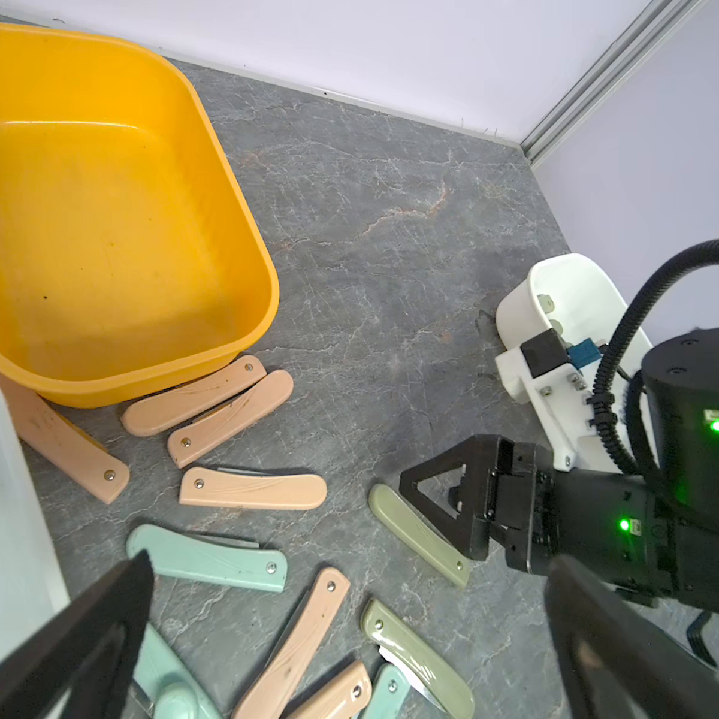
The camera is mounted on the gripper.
[INFO] the teal knife seen at [217, 560] span (mm): 97
[INFO] the yellow plastic tub seen at [117, 280] compared to the teal knife seen at [217, 560], nearer: teal knife
